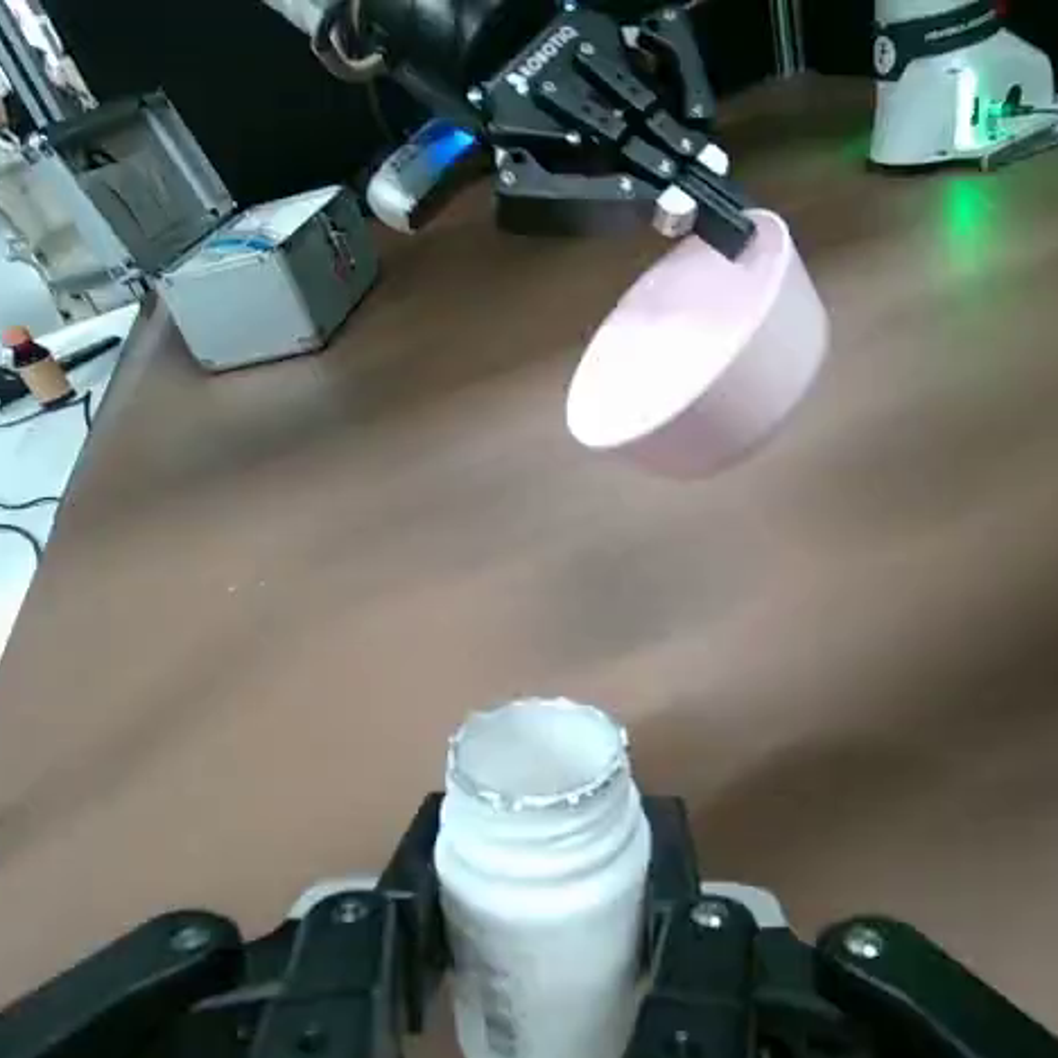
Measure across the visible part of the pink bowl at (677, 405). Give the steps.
True span ≈ 11.1 cm
Edges: (610, 450), (801, 260)
Span in the image = √((801 - 610)² + (450 - 260)²) = 269 px
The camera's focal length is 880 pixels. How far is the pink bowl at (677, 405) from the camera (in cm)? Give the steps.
Distance from the camera = focal length · true span / span in the image = 880 · 11.1 / 269 = 36.3 cm
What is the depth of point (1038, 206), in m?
0.810
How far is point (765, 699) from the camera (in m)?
0.425
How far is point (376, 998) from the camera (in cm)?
9.1
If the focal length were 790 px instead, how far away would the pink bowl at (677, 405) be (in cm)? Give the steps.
Distance from the camera = focal length · true span / span in the image = 790 · 11.1 / 269 = 32.6 cm
